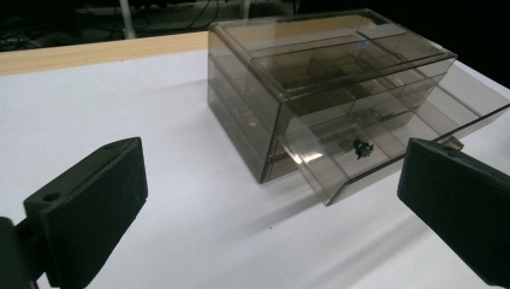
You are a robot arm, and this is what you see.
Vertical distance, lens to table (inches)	8.6
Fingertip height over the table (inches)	5.1
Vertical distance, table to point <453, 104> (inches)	2.7
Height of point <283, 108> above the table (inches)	3.9
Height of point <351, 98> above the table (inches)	3.5
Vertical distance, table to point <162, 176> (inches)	0.0
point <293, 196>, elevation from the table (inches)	0.0
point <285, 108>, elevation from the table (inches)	3.9
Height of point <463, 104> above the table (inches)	2.9
